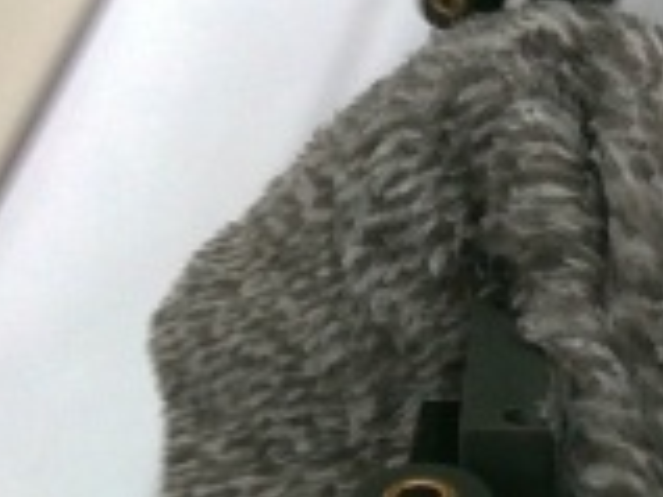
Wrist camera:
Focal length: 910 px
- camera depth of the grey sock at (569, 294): 8.3 centimetres
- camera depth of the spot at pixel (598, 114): 8.6 centimetres
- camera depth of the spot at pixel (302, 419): 10.0 centimetres
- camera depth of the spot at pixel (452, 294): 9.5 centimetres
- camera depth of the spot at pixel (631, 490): 7.2 centimetres
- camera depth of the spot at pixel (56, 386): 25.5 centimetres
